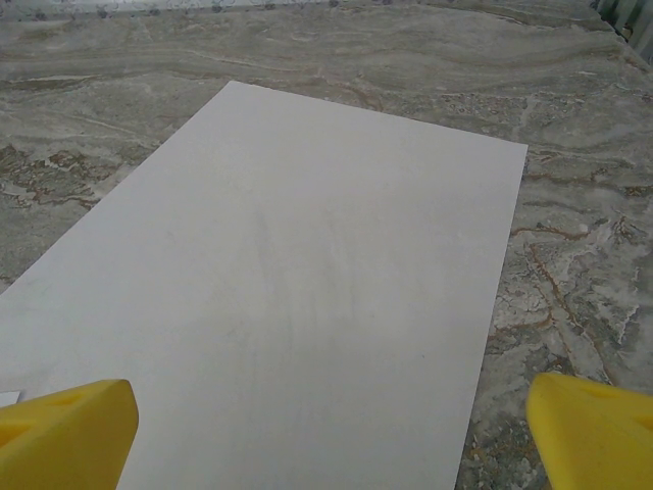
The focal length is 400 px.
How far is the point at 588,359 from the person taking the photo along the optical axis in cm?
15.6

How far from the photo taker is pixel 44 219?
0.703 feet

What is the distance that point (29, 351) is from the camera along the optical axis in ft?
0.548

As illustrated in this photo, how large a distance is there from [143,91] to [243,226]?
0.538 feet

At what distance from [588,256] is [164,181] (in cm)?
22.6

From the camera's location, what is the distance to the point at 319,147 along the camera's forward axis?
24.4 cm

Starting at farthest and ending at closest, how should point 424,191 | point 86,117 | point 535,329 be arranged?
point 86,117, point 424,191, point 535,329

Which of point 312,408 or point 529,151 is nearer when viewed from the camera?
point 312,408

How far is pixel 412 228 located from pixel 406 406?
8.8cm

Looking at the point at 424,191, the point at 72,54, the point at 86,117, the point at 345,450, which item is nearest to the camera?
the point at 345,450

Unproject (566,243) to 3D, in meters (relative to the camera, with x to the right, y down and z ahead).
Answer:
(0.116, -0.001, 0.192)

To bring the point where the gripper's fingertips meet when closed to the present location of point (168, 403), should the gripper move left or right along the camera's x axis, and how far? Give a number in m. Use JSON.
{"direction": "left", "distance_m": 0.062}

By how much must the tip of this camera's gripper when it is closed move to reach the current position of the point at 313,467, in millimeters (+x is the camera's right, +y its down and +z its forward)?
(-6, 41, 43)

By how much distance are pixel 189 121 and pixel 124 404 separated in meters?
0.217

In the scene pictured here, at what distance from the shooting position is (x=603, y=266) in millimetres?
183

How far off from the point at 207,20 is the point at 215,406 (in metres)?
0.351

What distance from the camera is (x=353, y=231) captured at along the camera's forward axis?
0.662 feet

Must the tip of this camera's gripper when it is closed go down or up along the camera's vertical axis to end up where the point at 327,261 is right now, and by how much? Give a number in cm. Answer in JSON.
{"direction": "up", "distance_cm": 2.8}

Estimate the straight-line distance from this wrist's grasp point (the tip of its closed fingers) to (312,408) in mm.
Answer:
61

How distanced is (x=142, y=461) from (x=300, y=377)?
62mm

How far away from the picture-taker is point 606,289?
0.176 m

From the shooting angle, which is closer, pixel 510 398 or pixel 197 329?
pixel 510 398

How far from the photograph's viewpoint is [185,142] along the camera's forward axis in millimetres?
252

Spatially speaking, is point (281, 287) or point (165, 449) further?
point (281, 287)

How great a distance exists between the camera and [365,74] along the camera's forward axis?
0.296 m

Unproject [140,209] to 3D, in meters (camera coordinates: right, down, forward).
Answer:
(-0.102, -0.020, 0.217)

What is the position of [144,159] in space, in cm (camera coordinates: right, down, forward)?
(-11.2, -5.2, 24.3)
